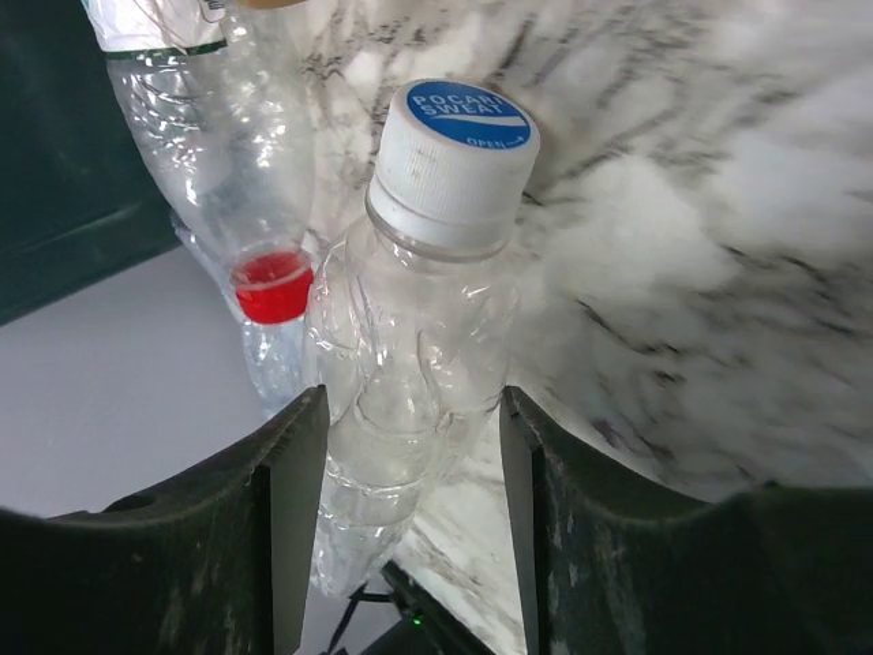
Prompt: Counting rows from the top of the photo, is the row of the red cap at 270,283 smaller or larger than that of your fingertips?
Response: Smaller

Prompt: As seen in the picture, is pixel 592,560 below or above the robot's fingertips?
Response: Below

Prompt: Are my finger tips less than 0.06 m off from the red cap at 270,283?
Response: Nope

